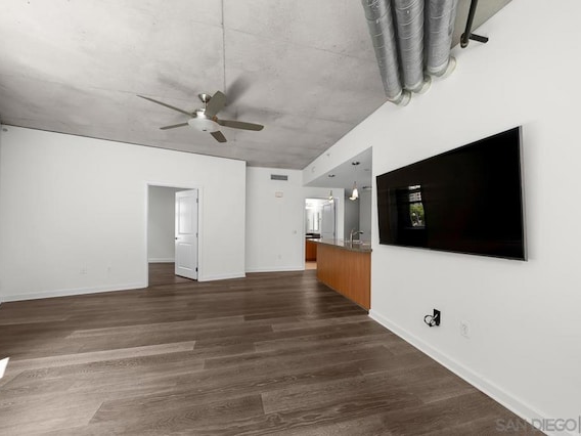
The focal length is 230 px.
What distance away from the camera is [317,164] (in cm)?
545

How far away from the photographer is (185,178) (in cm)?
511

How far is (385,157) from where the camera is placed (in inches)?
115

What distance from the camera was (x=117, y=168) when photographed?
4.51m

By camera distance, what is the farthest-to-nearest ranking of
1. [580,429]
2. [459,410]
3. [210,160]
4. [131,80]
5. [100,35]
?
[210,160] → [131,80] → [100,35] → [459,410] → [580,429]

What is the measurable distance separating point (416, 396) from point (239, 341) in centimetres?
172

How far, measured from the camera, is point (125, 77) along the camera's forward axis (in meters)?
2.46

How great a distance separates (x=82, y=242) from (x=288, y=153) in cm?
431

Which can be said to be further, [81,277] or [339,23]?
[81,277]

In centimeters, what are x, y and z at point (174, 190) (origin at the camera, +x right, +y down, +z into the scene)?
(-393, -92, 778)

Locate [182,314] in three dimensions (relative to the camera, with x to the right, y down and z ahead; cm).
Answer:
(-155, 139, 331)

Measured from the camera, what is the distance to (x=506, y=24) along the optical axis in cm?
163

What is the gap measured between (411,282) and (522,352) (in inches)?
40.1

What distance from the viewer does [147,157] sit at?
187 inches

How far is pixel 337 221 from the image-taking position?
23.8ft

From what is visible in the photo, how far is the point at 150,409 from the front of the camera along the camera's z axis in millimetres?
1596

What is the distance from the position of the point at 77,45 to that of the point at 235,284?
14.0 ft

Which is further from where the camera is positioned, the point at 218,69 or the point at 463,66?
the point at 218,69

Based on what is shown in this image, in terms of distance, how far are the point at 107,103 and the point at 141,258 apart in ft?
9.58

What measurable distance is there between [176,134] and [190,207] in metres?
1.89

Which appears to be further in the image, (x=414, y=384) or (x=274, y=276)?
(x=274, y=276)

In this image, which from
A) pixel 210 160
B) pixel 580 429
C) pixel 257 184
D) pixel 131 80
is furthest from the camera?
pixel 257 184

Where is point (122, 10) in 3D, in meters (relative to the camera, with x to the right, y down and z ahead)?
(-1.25, -1.55, 1.72)
